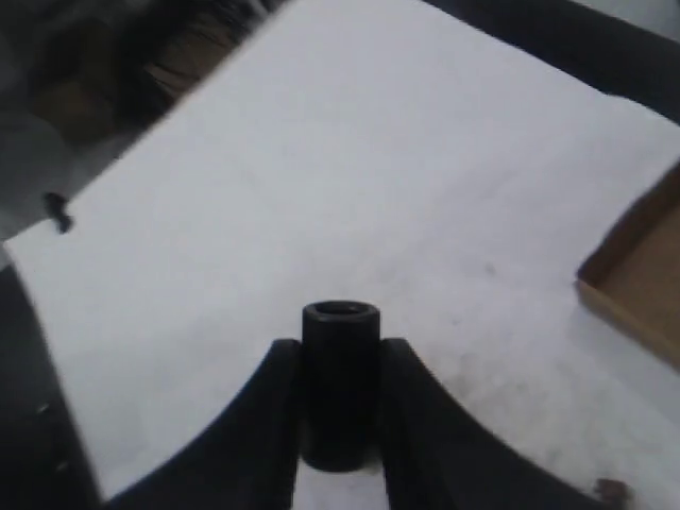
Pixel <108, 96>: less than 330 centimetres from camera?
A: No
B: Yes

B

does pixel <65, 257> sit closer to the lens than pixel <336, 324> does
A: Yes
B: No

B

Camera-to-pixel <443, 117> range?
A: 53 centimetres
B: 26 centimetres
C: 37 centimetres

A

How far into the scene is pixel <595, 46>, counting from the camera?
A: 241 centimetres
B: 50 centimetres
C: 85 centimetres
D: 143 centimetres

B

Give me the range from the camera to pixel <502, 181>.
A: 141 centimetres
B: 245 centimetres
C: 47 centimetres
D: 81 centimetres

C

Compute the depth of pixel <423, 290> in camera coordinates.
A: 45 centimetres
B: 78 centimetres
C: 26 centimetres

A

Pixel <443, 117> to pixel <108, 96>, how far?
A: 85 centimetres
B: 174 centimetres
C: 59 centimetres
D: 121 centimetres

B

